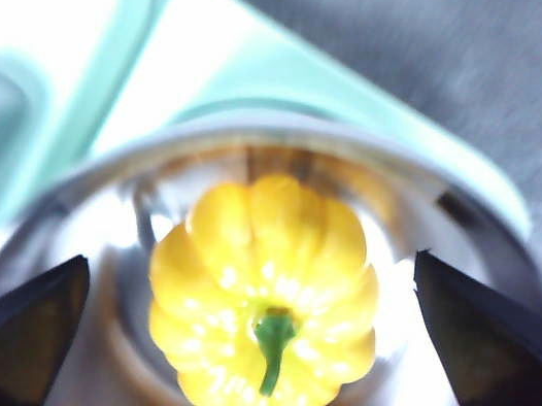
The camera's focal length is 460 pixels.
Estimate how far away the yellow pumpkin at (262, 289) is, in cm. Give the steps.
Actual size: about 7.1 cm
Endpoints: (151, 289), (379, 289)
Apparent size = 379 - 151 = 228 px
Depth = focal length * actual size / apparent size = 460 * 7.1 / 228 = 14.3 cm
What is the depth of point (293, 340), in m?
0.142
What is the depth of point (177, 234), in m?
0.147
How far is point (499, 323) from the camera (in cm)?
8.6
